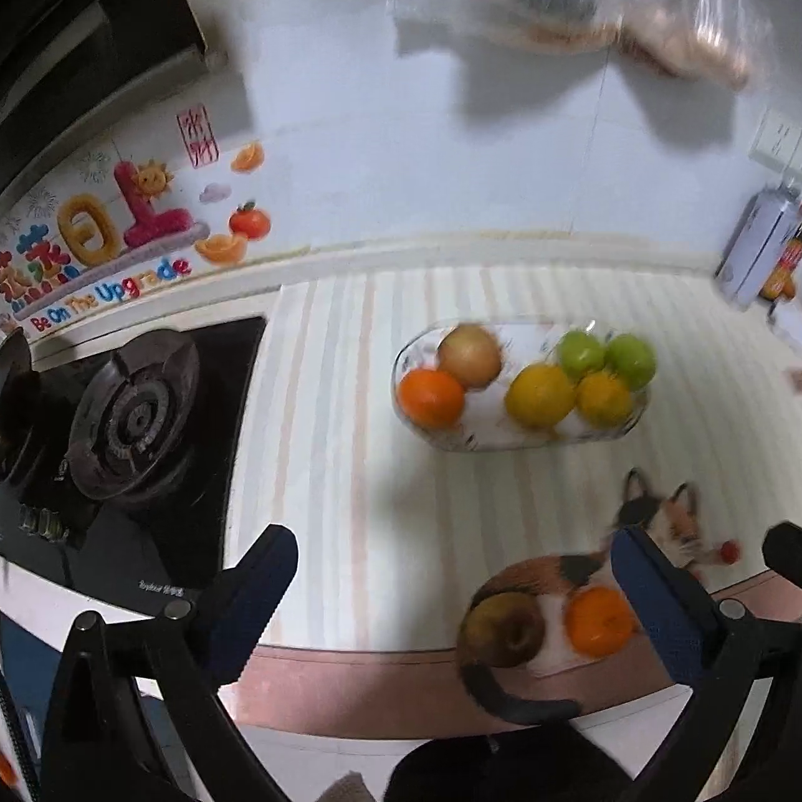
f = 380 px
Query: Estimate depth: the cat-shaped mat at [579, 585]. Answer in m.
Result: 0.317 meters
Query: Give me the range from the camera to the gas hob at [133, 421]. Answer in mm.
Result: 376 millimeters
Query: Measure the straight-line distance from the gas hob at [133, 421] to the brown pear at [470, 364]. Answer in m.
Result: 0.445 meters
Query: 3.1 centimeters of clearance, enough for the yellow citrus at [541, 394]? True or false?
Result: false
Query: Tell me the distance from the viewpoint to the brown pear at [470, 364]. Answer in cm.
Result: 36.7 centimeters
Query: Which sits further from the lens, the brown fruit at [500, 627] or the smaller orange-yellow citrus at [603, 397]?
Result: the smaller orange-yellow citrus
